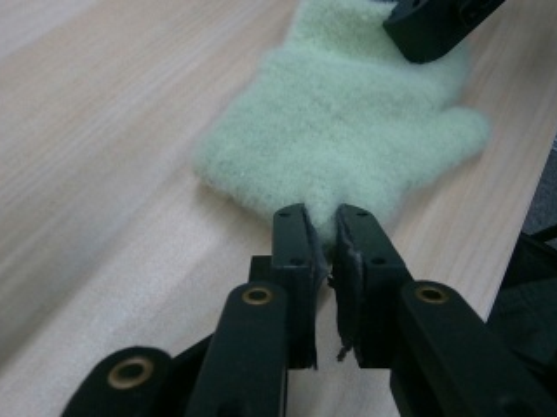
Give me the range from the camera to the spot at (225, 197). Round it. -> 12 centimeters
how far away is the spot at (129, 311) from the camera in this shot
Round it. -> 11 centimeters
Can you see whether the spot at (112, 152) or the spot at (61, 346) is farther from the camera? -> The spot at (112, 152)
